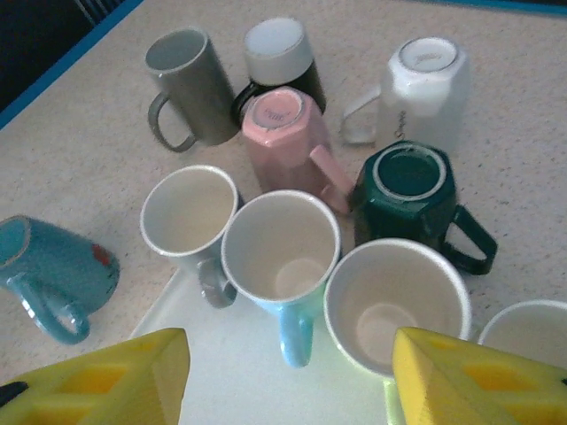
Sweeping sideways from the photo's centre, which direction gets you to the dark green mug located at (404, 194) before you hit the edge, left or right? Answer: right
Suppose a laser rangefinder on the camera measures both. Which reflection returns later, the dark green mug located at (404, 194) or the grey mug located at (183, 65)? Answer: the grey mug
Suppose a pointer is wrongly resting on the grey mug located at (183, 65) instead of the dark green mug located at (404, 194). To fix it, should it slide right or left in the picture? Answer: right
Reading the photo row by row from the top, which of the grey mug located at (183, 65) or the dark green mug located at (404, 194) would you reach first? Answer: the grey mug
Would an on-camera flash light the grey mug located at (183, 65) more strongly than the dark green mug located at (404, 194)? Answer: no
